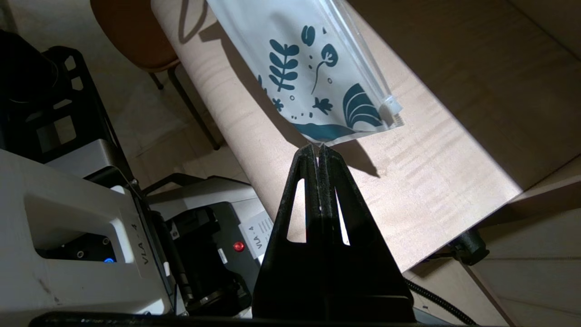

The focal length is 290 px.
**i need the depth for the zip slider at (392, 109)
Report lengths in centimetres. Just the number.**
17.7

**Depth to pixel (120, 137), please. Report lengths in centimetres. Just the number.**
129.2

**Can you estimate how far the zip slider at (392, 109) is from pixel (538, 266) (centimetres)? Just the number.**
62.6

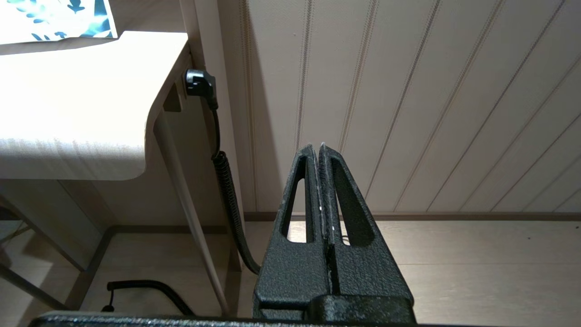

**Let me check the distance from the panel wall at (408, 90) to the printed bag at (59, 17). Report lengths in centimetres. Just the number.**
67.1

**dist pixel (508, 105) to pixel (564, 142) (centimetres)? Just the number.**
27.7

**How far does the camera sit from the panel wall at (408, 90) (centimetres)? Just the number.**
70.8

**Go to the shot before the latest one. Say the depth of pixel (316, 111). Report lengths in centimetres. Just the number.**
22.3

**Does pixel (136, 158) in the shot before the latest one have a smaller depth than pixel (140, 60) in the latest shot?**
No

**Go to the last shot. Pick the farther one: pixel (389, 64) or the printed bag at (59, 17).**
pixel (389, 64)

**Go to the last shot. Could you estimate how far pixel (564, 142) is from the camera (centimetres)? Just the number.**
85.3

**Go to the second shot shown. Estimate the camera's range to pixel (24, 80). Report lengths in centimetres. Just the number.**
28.8

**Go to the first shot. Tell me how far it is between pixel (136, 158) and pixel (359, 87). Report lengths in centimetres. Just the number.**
127.7

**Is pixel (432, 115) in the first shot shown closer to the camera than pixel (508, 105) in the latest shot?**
Yes

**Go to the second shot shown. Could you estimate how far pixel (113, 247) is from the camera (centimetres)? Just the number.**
110.0

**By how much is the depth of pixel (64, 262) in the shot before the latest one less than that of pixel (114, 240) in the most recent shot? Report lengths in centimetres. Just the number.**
86.8

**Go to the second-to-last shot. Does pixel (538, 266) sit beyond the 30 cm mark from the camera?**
Yes

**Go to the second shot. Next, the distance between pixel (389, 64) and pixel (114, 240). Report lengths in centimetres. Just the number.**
114.5

